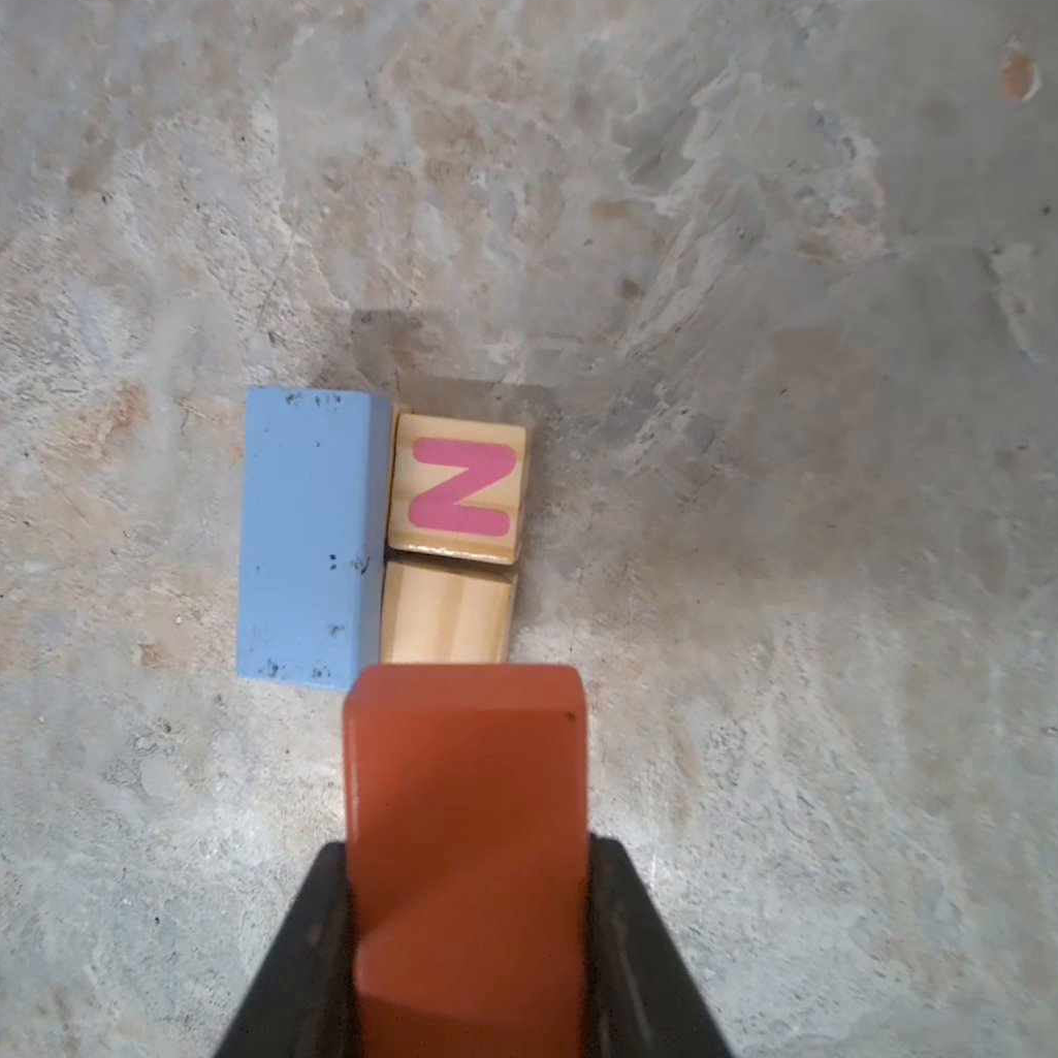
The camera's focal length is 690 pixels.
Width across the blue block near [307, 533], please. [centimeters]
About 3.1 cm across.
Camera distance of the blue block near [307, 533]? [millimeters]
The depth is 150 mm.
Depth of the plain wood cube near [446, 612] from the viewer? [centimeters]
16.1 cm or so.
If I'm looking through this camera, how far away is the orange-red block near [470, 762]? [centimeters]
Estimated at 8.0 cm.
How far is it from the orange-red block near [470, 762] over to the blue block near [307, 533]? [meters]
Around 0.081 m, point to point.
